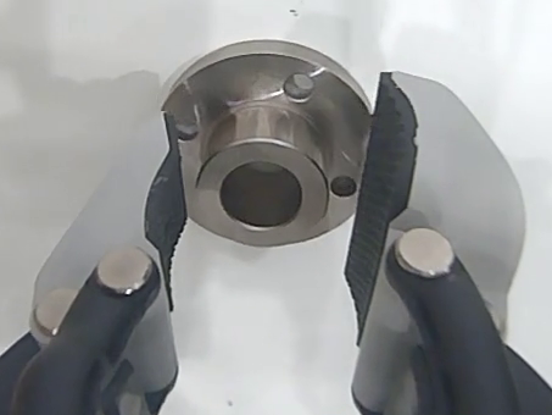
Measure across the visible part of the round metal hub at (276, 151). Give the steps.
True span ~ 4.6 cm
Edges: (250, 42), (298, 240)
Span in the image = sqrt((298 - 250)**2 + (240 - 42)**2) = 204 px
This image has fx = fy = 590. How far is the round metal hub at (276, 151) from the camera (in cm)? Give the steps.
Distance = focal length * true span / span in the image = 590 * 4.6 / 204 = 13.3 cm
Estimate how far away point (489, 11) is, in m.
0.13
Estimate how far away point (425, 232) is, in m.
0.09
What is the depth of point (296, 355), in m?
0.19
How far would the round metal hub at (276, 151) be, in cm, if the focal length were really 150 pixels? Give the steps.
Distance = focal length * true span / span in the image = 150 * 4.6 / 204 = 3.4 cm
